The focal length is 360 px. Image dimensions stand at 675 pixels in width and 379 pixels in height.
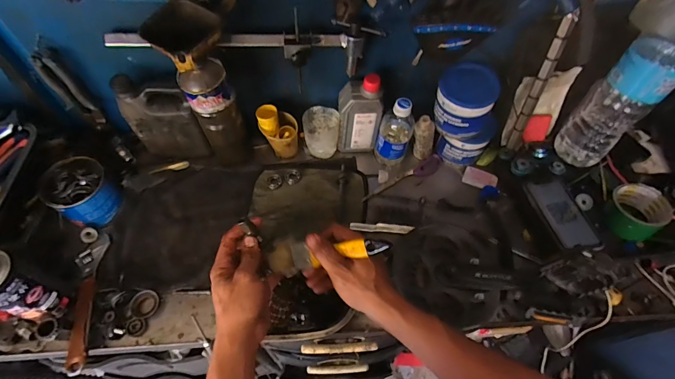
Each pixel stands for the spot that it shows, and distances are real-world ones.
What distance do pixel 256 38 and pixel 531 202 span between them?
1.834 feet

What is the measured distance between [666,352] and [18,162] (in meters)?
1.428

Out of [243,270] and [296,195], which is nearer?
[243,270]

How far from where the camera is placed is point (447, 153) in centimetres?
75.7

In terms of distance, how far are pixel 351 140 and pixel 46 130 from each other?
23.43 inches

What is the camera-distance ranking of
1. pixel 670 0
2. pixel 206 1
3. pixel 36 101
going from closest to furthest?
pixel 670 0 < pixel 206 1 < pixel 36 101

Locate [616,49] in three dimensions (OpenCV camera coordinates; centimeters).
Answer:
(48.3, -24.2, 62.6)

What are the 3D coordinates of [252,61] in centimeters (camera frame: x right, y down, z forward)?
(-15.5, -23.4, 66.1)

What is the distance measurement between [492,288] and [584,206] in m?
0.242

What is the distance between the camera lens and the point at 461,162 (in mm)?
754

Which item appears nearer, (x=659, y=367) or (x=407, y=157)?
(x=407, y=157)

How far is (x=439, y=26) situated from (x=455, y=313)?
1.461 ft

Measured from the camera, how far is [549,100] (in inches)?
26.84

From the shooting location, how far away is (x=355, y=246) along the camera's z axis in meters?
0.435

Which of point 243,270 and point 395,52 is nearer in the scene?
point 243,270

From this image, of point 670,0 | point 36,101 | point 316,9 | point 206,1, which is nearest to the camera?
point 670,0

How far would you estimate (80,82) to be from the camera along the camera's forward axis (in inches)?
25.02

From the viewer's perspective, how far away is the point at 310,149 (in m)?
0.763

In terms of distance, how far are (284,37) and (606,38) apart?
1.843 feet

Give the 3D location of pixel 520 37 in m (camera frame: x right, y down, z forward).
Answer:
(0.305, -0.253, 0.603)

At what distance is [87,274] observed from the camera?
1.996ft

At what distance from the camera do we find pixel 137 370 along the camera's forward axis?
2.434 ft

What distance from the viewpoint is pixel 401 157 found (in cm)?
76.0
